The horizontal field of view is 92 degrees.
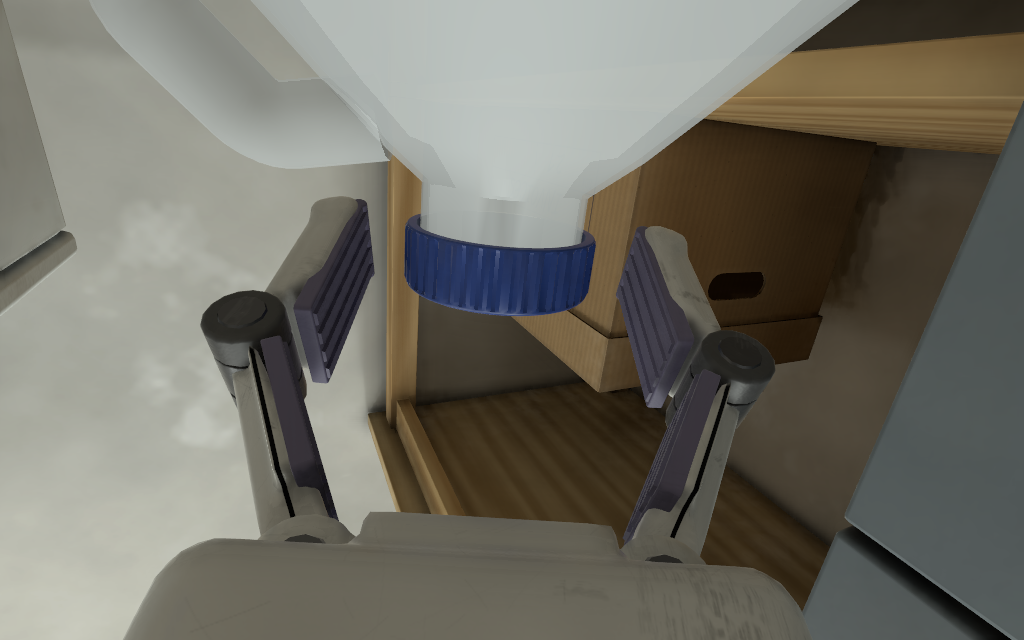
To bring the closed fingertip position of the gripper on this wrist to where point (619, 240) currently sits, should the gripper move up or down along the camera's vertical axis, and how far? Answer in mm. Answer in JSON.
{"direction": "up", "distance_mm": 58}

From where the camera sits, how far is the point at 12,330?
678 mm

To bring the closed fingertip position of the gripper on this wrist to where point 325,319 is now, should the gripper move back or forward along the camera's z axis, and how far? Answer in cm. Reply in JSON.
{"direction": "back", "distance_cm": 2.7}

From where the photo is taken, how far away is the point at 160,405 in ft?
2.600

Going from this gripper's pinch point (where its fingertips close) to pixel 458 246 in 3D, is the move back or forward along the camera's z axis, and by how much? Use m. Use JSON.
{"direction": "back", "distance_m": 0.024}

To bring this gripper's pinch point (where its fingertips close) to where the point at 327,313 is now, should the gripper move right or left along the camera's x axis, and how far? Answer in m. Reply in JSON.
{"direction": "left", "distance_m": 0.037}

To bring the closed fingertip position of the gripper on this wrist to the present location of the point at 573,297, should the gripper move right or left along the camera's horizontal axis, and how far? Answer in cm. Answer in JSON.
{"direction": "right", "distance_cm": 1.9}

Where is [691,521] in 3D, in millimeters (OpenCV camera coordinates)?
(29, 33, 81)

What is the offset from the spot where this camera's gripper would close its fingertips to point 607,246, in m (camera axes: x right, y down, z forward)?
(0.093, -0.055, 0.334)

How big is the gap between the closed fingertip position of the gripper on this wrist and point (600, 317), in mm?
363

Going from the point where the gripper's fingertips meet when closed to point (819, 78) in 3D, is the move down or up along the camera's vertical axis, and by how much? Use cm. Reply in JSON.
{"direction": "up", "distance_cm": 8.1}

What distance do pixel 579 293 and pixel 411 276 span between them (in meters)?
0.042

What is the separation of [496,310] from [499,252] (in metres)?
0.014

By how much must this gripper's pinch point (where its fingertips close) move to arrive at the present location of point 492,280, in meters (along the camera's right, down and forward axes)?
(-0.001, 0.005, -0.023)

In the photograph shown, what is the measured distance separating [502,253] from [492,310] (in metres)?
0.014

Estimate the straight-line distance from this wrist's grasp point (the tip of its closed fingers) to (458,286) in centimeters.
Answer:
2.4

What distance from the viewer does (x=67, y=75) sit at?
23.93 inches

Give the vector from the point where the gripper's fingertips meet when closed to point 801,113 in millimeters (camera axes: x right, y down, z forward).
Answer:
(163, -100, 139)

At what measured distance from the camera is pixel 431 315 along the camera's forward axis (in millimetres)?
933

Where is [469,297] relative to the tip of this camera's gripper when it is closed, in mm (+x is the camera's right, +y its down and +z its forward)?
(-6, 9, -21)
